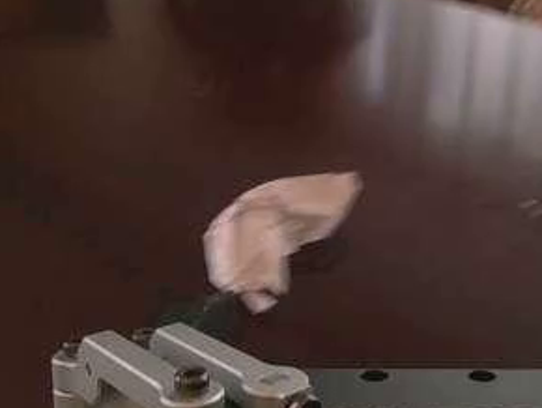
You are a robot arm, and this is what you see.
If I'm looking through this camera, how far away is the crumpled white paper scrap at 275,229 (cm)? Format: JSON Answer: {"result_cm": 31.1}
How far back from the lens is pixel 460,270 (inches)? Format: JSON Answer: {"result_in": 12.1}
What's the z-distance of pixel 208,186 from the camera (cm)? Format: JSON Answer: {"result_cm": 36.8}
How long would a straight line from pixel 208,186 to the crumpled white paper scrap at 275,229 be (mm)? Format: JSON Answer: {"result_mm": 69}
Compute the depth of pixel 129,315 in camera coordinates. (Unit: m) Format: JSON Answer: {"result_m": 0.297}
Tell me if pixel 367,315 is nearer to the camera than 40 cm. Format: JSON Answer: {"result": true}
